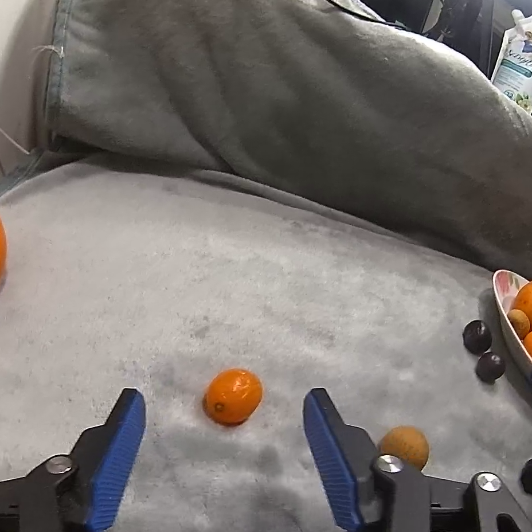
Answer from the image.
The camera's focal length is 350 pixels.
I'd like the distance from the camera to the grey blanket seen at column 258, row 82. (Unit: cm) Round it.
25 centimetres
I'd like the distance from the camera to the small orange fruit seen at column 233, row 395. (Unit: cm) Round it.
15 centimetres
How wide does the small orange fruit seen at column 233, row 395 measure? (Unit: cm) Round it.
2 centimetres
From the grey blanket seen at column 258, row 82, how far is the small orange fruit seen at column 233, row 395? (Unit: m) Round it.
0.24 metres
